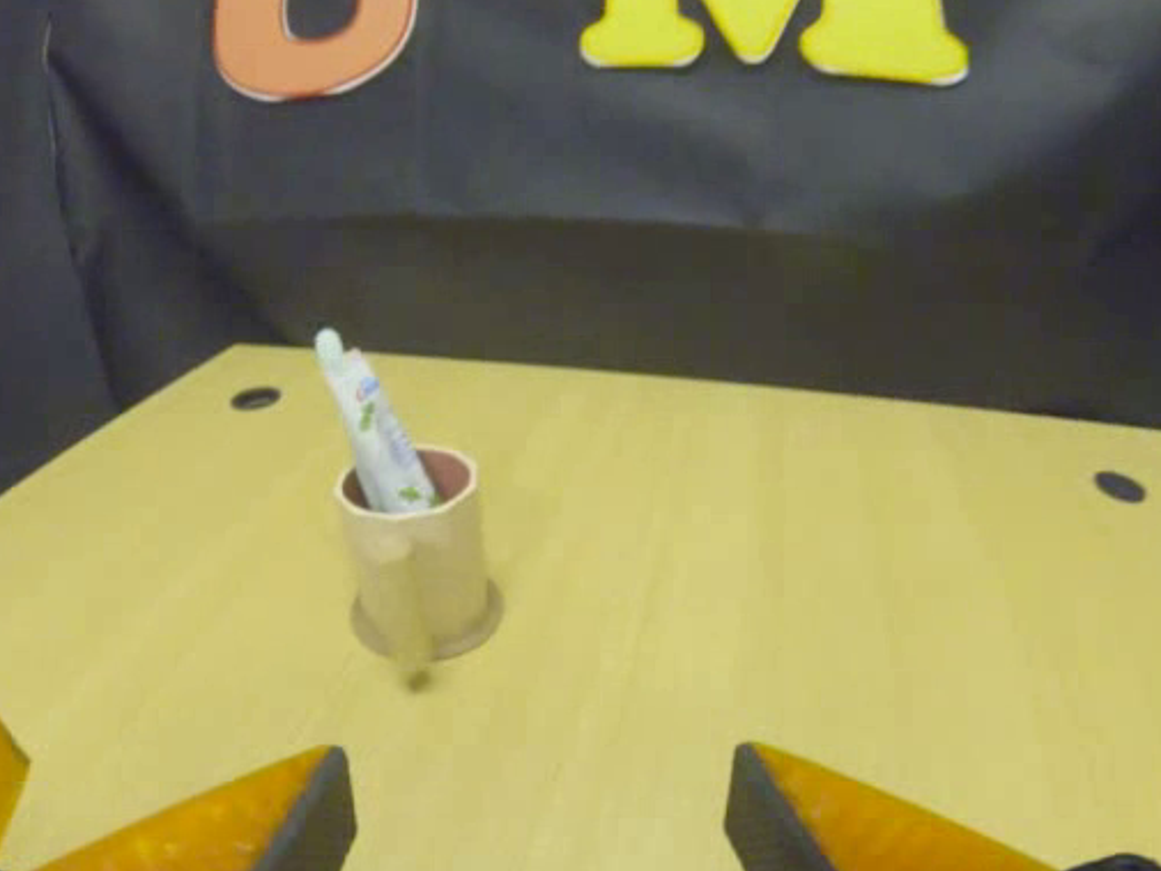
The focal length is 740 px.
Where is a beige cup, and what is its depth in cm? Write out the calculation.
Pixel: (428, 607)
Edge pixels: (355, 572), (482, 550)
Size in pixels = √((482 - 355)² + (572 - 550)²) = 129 px
True size ≈ 6.9 cm
Distance from the camera = focal length · true size / size in pixels = 740 · 6.9 / 129 = 39.6 cm
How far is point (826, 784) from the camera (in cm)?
11.9
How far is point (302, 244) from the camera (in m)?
0.727
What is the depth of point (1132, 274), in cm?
48.6
